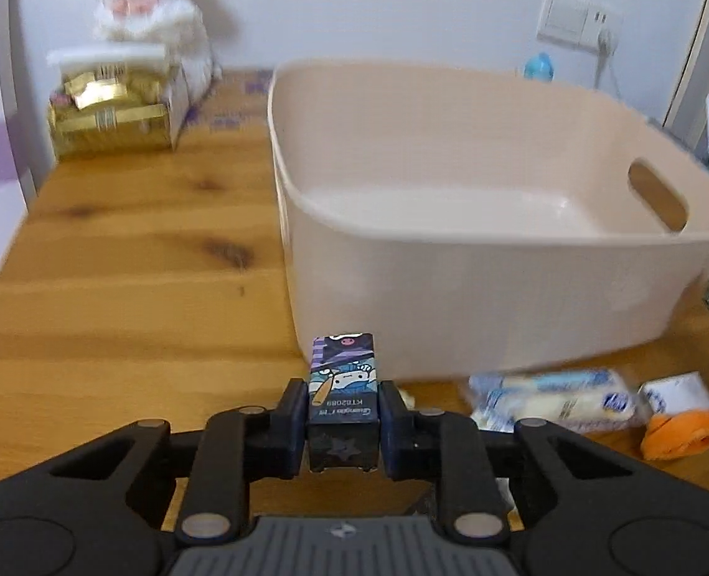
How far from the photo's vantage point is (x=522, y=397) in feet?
0.782

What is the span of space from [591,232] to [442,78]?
19.3cm

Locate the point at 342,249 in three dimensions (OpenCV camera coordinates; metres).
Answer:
(-0.004, -0.014, 0.174)

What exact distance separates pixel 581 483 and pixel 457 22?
69.9 cm

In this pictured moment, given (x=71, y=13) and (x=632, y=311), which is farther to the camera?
(x=71, y=13)

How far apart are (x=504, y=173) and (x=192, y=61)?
14.61 inches

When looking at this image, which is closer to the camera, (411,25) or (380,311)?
(380,311)

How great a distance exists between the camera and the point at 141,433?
8.7 cm

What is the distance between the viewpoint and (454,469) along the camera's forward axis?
7.9 cm

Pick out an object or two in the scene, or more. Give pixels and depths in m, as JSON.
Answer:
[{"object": "small purple cartoon-printed box", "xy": [344, 371], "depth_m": 0.137}, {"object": "beige plastic bin", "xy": [467, 303], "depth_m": 0.198}, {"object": "gold box", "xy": [112, 116], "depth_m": 0.383}, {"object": "blue-and-white packet", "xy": [554, 399], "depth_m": 0.236}]

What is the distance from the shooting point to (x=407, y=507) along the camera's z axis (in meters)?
0.208

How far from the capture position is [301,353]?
26.9 centimetres

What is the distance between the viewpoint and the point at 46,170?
1.936 feet

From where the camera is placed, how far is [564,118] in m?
0.358

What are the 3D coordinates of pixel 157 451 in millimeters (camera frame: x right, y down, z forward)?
(-39, 33, 83)

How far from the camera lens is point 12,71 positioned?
483mm

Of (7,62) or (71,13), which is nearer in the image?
(7,62)

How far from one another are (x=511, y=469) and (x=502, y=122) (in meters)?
0.328
